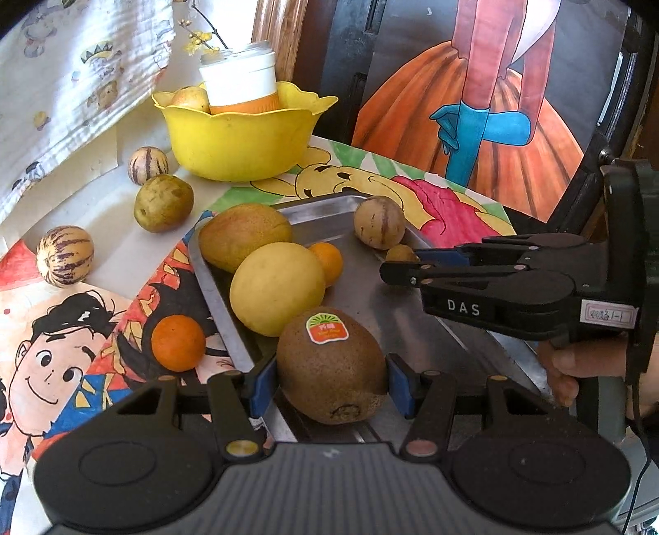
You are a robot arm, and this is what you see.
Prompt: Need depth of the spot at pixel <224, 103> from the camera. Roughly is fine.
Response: 27 cm

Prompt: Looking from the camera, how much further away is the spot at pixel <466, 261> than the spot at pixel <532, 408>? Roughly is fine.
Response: 14 cm

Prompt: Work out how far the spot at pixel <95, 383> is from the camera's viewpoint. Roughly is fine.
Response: 14 cm

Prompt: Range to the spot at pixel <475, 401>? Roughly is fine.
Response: 9 cm

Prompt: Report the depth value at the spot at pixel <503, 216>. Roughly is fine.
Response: 42 cm

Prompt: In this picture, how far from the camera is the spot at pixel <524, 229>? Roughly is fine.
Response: 74 cm

